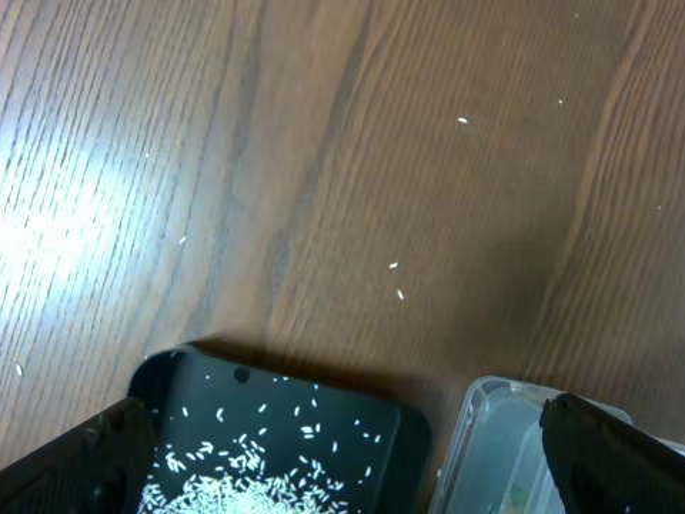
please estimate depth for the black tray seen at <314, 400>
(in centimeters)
~31.9 cm
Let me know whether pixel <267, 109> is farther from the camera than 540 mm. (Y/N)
N
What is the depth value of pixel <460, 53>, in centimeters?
~32.8 cm
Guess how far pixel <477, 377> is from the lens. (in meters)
~0.343 m
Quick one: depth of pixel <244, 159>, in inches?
~12.1 in
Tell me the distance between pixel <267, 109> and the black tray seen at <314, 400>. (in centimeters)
~20.0 cm
